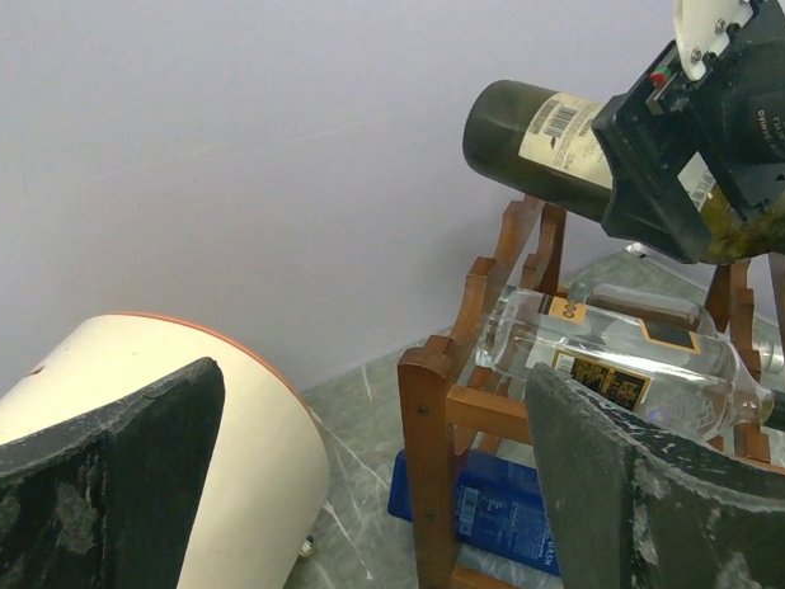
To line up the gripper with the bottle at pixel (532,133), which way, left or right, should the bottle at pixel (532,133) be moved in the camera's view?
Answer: Left
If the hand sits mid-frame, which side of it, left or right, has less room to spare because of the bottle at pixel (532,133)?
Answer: Right
